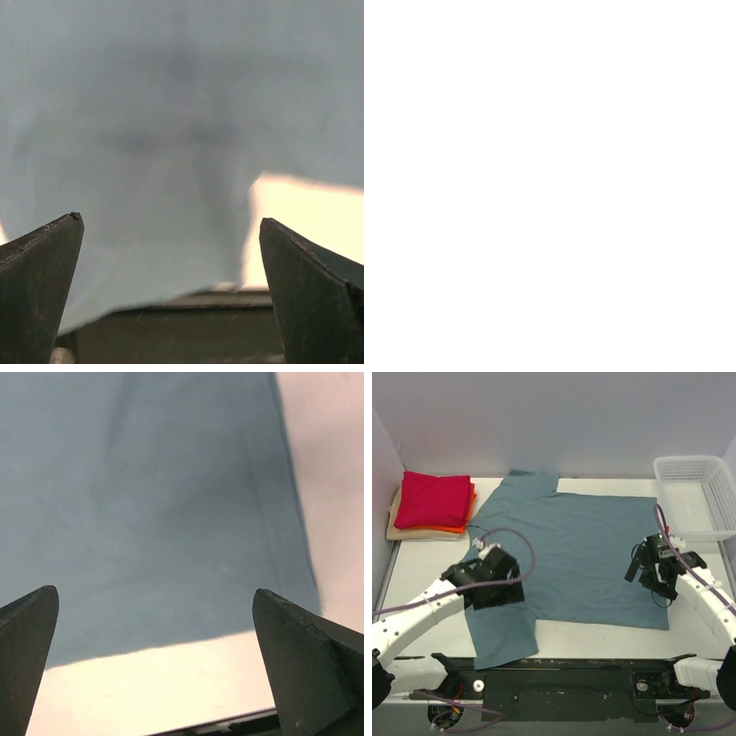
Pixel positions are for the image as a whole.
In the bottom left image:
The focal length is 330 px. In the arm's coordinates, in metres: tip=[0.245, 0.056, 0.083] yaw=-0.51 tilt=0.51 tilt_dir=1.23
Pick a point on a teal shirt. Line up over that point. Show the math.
Teal shirt: pixel (71, 485)
Going straight down, the gripper lands at: (167, 535)
Offset right in the picture ≈ -0.066 m
Offset up in the picture ≈ 0.033 m
Picture right, in the arm's axes = (cos(yaw), sin(yaw)) = (cos(-0.51), sin(-0.51)) = (0.873, -0.488)
Picture up, in the arm's axes = (-sin(yaw), cos(yaw)) = (0.488, 0.873)
Move = offset right · picture right + offset up · picture up = -0.066 · (0.873, -0.488) + 0.033 · (0.488, 0.873) = (-0.042, 0.061) m
Goal = tip + move = (0.245, 0.056) + (-0.042, 0.061) = (0.203, 0.117) m
Distance to move = √((-0.042)² + 0.061²) = 0.074 m
Lined up before the move (within 0.02 m)? 0.074 ≥ 0.02, so no
